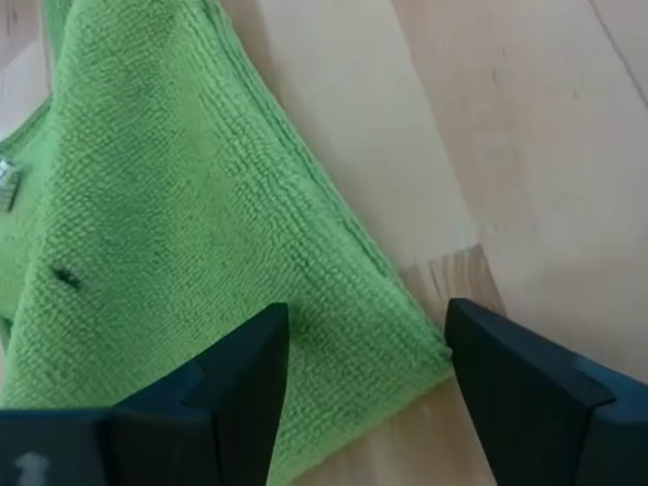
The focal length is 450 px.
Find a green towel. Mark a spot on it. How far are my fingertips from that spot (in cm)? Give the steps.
Where the fingertips would meet: pixel (366, 321), depth ≈ 11.0 cm
Green towel: pixel (179, 224), depth ≈ 13.7 cm
Ahead = object depth − fingertip depth = 13.7 − 11.0 = 2.7 cm
Right of the fingertips ≈ -5.5 cm
Down from the fingertips ≈ -2.5 cm
Straight-line distance = √(ahead² + right² + down²) = √(2.7² + (-5.5)² + (-2.5)²) = 6.6 cm
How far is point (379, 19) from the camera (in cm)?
13.2
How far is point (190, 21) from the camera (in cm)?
13.8
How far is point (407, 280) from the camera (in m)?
0.115
